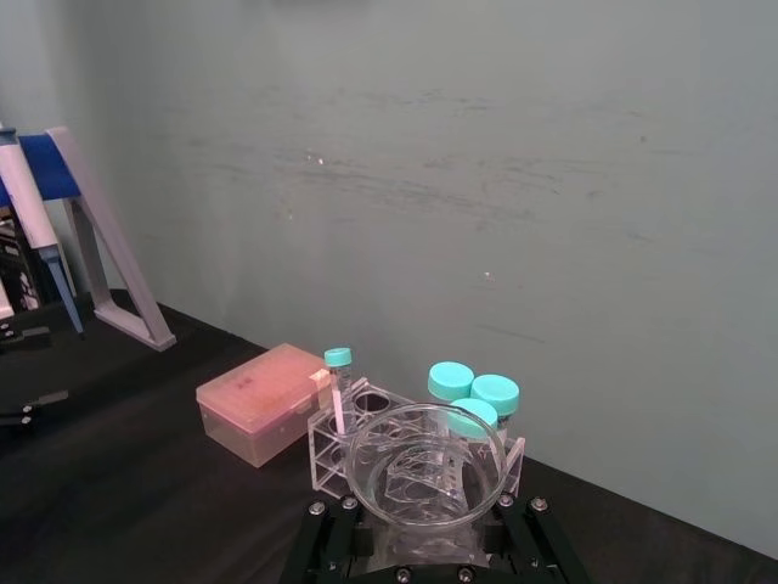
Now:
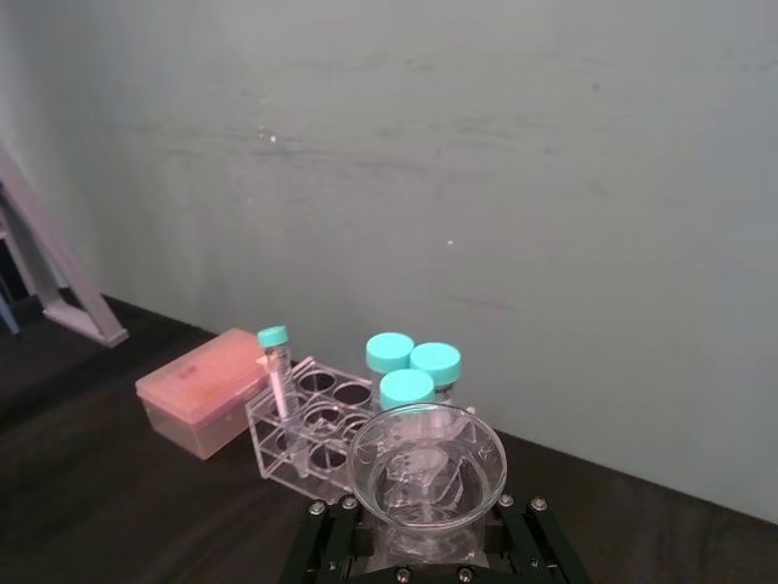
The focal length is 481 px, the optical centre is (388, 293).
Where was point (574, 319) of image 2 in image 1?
[604, 357]
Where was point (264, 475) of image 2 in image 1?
[315, 486]
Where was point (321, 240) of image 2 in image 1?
[359, 261]
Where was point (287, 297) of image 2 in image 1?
[318, 313]
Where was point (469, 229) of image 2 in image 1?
[508, 263]
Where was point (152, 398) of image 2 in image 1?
[212, 405]
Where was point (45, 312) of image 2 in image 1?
[96, 311]
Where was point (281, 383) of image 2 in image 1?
[341, 402]
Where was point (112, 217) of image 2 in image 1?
[151, 221]
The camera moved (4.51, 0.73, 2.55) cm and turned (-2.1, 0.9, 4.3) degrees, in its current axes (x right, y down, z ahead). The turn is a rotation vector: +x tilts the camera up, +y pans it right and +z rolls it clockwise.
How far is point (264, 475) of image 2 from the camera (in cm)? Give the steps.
Same point in image 1: (315, 486)
Lens distortion: small
Without the rotation = (315, 486) rotated by (2.1, -0.9, -4.3) degrees = (322, 471)
Disparity in x = 322 - 264 = 58 px
Pixels from centre = 322 - 388 = -66 px
Depth = (focal length × move right - pixels from centre × move ahead) / disparity = (481 × 4.51 - (-66) × 2.55) / 58 = (2169.31 - (-168.3)) / 58 = 2337.61 / 58 = 40.3 cm
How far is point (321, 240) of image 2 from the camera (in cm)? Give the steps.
Same point in image 1: (359, 261)
Lens distortion: small
Without the rotation = (359, 261) rotated by (2.1, -0.9, -4.3) degrees = (348, 246)
Disparity in x = 348 - 321 = 27 px
Pixels from centre = 348 - 388 = -40 px
Depth = (focal length × move right - pixels from centre × move ahead) / disparity = (481 × 4.51 - (-40) × 2.55) / 27 = (2169.31 - (-102)) / 27 = 2271.31 / 27 = 84.1 cm
